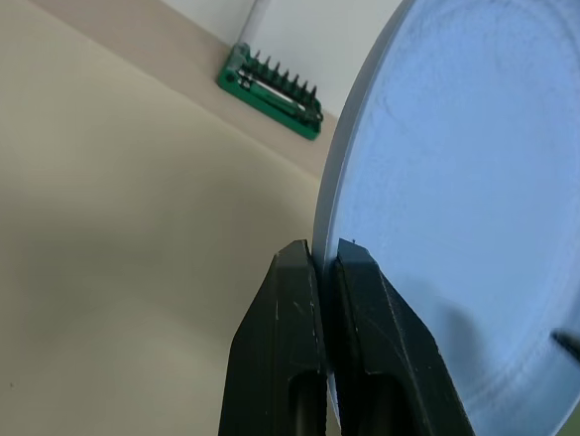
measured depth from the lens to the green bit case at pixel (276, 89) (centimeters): 52.0
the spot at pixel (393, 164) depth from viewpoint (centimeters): 11.5
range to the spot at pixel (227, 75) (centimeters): 48.3
